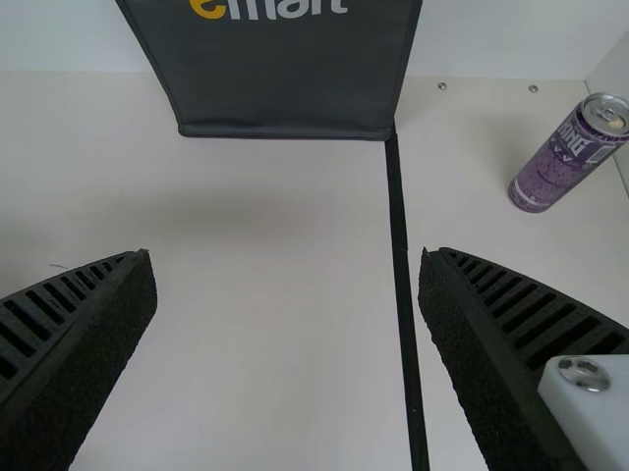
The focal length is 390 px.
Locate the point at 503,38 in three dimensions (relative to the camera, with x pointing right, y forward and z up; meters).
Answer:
(0.265, 0.538, 0.277)

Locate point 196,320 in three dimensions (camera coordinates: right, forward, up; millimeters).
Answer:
(-133, 430, -95)

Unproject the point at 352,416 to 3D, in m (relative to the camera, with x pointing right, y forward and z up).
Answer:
(0.038, 0.391, -0.185)

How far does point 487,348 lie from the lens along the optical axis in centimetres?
7.4

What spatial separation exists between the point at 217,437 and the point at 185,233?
0.766 ft

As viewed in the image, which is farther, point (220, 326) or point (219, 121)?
point (219, 121)

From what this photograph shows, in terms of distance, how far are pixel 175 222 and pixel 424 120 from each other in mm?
373

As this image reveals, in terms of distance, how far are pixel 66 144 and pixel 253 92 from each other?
0.923ft

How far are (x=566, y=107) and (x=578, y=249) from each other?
0.782 ft

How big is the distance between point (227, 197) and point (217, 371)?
8.39 inches

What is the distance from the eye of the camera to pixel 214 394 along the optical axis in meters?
0.398

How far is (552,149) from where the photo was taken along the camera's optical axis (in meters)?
0.410

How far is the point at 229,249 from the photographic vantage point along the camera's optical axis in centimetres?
46.8

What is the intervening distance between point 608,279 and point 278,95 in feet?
1.503

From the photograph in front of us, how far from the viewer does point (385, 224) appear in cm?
48.5

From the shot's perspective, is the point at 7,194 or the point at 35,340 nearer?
the point at 35,340

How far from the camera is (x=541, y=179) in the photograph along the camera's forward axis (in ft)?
1.443

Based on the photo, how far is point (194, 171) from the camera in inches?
20.28

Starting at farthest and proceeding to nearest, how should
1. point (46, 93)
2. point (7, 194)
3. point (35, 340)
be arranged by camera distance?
point (46, 93) → point (7, 194) → point (35, 340)

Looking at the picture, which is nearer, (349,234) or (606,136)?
(606,136)

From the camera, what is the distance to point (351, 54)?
422 mm

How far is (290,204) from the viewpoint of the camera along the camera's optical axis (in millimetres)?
495

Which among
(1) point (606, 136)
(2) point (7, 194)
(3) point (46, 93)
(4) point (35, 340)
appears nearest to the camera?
(4) point (35, 340)
